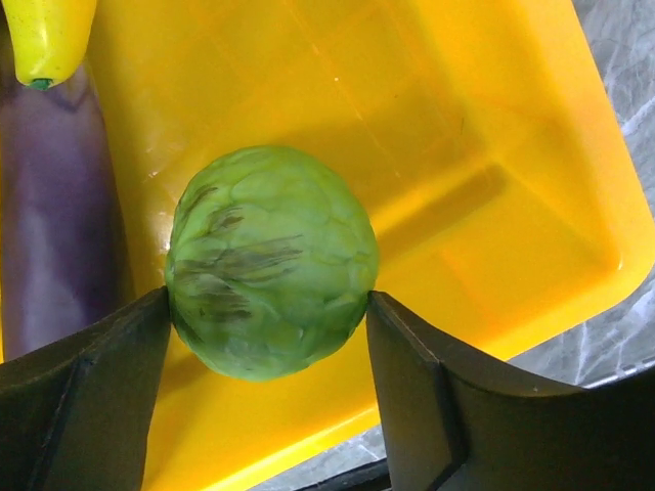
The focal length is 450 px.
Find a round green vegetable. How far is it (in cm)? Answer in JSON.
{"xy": [271, 266], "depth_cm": 12.4}
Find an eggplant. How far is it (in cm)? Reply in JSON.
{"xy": [63, 265], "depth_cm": 14.2}
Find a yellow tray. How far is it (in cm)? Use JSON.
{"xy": [437, 94], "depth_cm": 15.8}
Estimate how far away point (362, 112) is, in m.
0.16
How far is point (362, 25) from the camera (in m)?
0.15
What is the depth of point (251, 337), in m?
0.13
